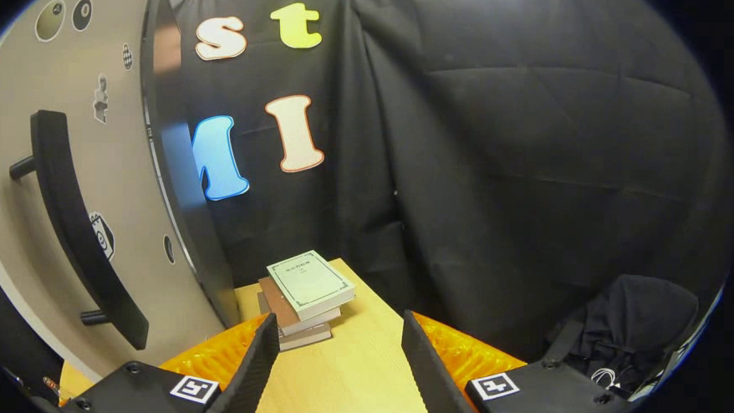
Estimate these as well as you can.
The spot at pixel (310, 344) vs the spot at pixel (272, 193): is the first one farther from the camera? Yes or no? No.
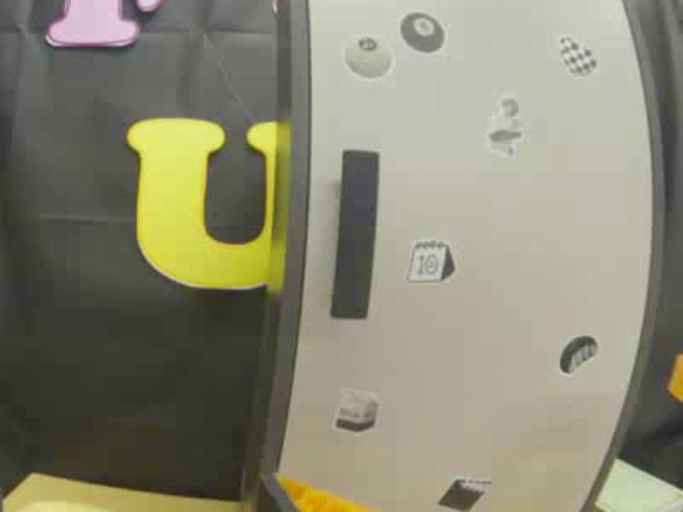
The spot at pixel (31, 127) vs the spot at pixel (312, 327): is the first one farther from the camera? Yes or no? Yes.
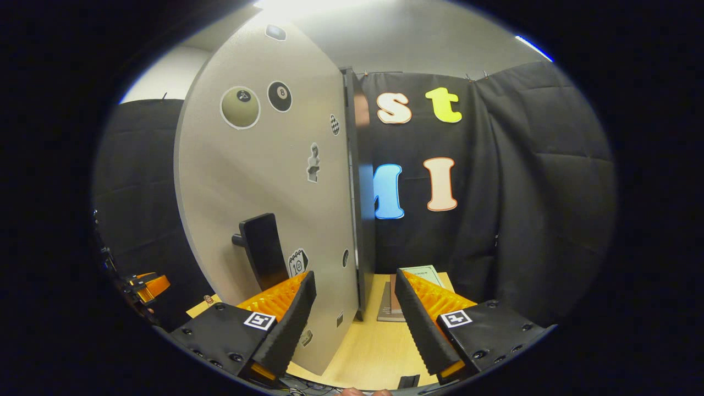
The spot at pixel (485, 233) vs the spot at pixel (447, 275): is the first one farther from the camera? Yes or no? No.
